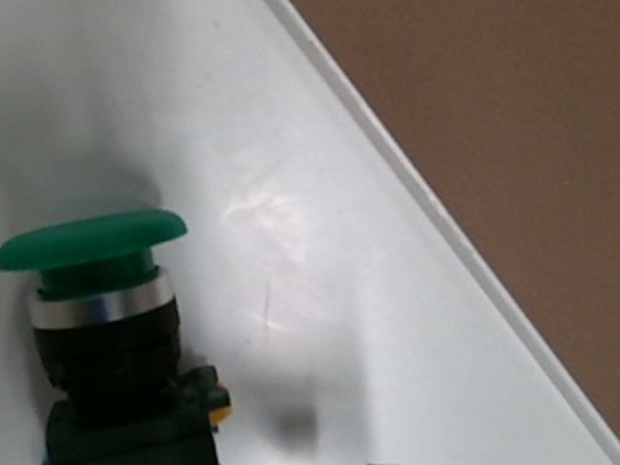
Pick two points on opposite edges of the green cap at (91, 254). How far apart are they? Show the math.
Physical size ≈ 1.5 cm
Opposite edges: (85, 218), (98, 292)
Size in the image = √((98 - 85)² + (292 - 218)²) = 75 px
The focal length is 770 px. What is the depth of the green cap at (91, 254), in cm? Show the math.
Depth = focal length × physical size / size in the image = 770 × 1.5 / 75 = 15.4 cm
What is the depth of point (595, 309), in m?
0.250
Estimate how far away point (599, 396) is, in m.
0.250
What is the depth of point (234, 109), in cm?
17.6
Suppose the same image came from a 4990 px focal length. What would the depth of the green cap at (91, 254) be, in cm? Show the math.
Depth = focal length × physical size / size in the image = 4990 × 1.5 / 75 = 99.8 cm
